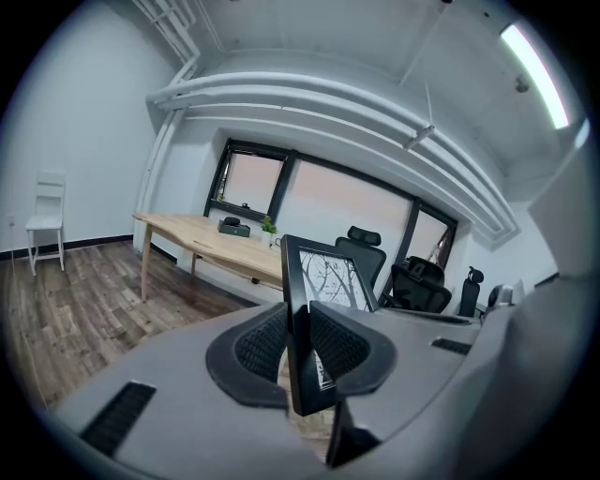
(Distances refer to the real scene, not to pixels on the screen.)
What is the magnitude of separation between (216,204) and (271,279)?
1501 mm

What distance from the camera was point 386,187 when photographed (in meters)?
1.53

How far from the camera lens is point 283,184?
155.1 cm

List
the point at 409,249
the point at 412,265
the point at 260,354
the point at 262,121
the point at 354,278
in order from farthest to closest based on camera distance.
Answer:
the point at 409,249
the point at 262,121
the point at 412,265
the point at 354,278
the point at 260,354

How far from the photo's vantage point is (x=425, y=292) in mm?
718

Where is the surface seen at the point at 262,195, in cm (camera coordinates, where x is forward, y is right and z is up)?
(170.2, -45.2, 52.6)

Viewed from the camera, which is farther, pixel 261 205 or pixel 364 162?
pixel 261 205

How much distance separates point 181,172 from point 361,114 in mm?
2005

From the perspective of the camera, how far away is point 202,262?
62.46 inches

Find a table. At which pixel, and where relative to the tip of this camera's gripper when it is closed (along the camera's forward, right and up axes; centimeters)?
(202, 243), offset (54.9, -51.8, 2.2)

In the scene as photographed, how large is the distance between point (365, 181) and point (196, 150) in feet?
6.77

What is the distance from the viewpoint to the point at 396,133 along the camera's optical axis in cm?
91.7

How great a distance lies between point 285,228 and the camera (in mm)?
1678

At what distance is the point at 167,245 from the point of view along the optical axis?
1.45m

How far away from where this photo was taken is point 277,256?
880 mm

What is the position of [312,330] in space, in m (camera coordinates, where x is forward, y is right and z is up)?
(0.103, 0.011, -0.076)

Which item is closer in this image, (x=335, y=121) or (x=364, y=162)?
(x=335, y=121)

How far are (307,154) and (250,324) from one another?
1786 mm
